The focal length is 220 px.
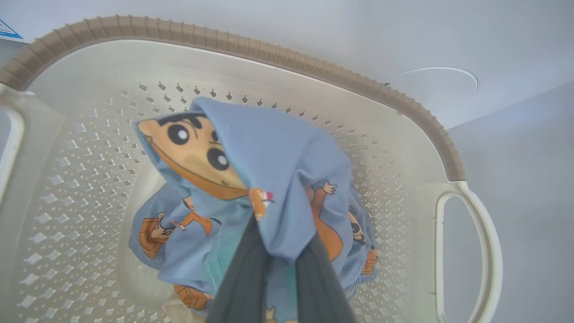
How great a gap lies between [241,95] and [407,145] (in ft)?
0.452

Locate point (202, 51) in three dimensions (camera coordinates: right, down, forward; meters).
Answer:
(-0.049, -0.063, 0.135)

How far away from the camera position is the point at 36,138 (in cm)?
12.2

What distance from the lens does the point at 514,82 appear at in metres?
0.210

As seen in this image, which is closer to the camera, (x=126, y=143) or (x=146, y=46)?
(x=146, y=46)

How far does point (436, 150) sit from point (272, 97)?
0.129 meters

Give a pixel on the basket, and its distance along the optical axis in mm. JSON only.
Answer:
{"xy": [269, 49], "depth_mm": 136}

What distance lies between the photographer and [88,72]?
0.426 ft

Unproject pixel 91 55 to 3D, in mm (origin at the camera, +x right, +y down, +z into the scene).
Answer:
(-107, -56, 122)

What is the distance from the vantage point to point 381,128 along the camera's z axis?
0.181 metres

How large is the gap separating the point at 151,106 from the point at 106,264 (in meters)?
0.145

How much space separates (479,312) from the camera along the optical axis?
0.407 ft

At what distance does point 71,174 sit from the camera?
15.2 centimetres

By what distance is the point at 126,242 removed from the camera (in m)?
0.208

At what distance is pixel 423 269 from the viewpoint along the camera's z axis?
0.162 metres

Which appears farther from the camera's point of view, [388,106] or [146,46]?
[388,106]

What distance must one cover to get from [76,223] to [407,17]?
0.283 m
